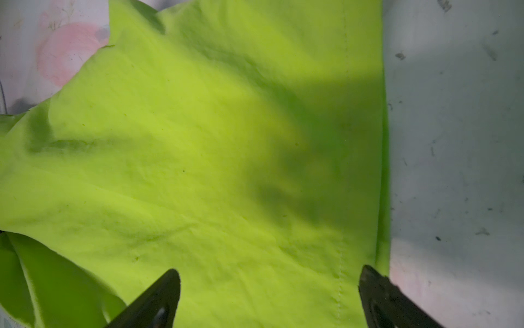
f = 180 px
how far to strafe and how far to raise or lower to aim at the lime cloth @ (202, 158)
Reply in plain English. Move 4.7 centimetres to the left and 3.1 centimetres up.
Would moving the gripper 4 centimetres in its pointing direction leave it still before the lime cloth @ (202, 158)? yes
